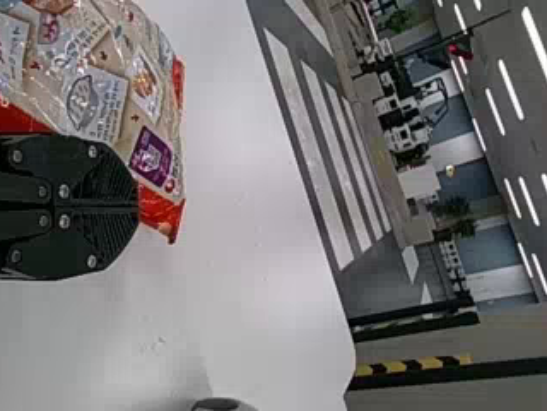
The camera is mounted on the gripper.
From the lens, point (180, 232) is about 1.0 ft away.
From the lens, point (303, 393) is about 1.3 ft away.
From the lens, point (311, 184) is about 10.4 ft away.
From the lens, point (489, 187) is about 46.2 ft away.
